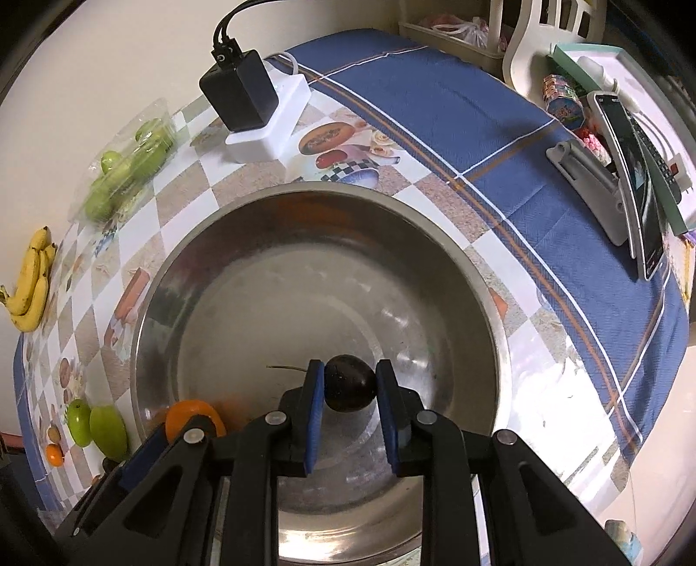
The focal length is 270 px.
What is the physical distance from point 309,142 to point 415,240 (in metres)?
0.150

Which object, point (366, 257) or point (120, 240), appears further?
point (120, 240)

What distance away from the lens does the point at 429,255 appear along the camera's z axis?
0.453 feet

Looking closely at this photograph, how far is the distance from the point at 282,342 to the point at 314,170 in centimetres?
13.8

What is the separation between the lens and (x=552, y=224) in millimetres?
156

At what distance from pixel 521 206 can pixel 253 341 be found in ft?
0.717

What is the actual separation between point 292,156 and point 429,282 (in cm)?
16.4

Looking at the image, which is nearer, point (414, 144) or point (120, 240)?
point (414, 144)

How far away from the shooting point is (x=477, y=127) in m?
0.190

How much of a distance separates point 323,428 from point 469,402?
0.085m

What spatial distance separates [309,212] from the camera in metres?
0.164

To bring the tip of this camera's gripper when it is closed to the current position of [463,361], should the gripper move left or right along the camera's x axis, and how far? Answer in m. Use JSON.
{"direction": "right", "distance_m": 0.063}

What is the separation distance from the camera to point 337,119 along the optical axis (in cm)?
21.4

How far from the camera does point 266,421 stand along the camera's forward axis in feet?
0.242

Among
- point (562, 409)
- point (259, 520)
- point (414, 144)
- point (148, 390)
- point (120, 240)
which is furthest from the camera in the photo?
point (120, 240)

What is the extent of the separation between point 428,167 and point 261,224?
0.434ft

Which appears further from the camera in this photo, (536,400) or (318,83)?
(318,83)

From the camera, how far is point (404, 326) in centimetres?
15.4

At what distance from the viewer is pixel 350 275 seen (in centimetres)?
16.7

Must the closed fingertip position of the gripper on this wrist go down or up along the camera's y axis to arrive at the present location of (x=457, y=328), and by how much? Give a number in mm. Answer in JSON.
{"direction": "up", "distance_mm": 21}

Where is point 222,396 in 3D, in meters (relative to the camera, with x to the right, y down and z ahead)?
(-0.085, 0.066, 0.159)

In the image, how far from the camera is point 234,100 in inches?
5.97

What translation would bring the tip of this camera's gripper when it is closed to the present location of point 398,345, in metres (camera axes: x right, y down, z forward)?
(0.029, -0.010, 0.023)

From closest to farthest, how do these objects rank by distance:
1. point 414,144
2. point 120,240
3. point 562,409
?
point 562,409 < point 414,144 < point 120,240

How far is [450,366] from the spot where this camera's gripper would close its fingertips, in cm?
5.8

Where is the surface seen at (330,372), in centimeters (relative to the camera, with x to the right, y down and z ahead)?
(-0.7, 3.3, 11.7)

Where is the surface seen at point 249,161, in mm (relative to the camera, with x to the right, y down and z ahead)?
(-91, -129, 214)
